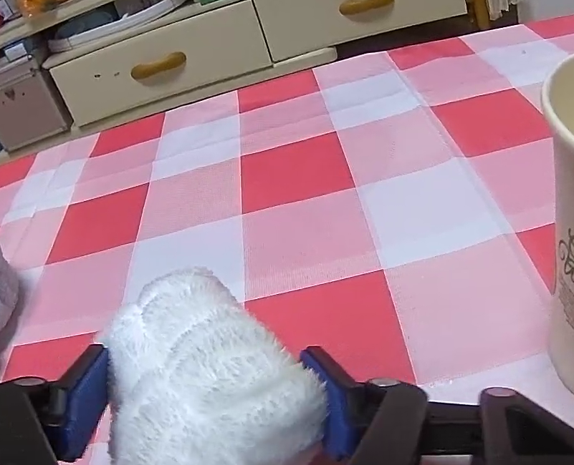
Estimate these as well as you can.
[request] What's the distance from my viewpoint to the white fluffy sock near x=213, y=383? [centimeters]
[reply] About 10.3 cm
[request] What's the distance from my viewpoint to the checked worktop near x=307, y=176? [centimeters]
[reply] About 25.4 cm
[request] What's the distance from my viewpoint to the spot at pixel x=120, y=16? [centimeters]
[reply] About 121.5 cm
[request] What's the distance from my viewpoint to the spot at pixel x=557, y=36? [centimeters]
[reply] About 30.7 cm
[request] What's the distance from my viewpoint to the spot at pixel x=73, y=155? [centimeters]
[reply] About 34.4 cm
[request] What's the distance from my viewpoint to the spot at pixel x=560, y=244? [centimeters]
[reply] About 11.8 cm
